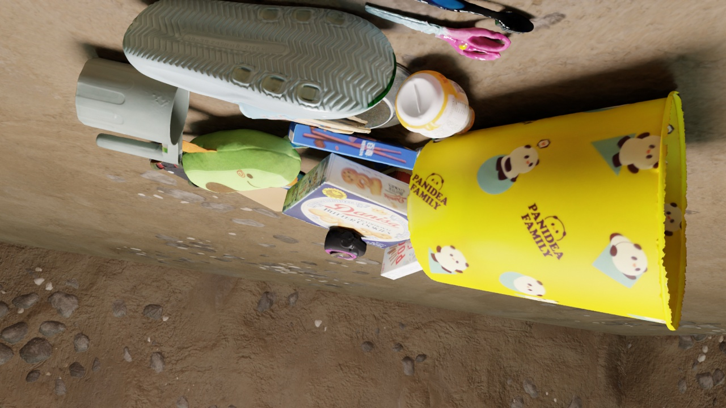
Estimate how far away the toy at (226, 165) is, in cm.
75.7
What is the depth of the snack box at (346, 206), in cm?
75.1
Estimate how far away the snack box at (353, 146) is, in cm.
67.3
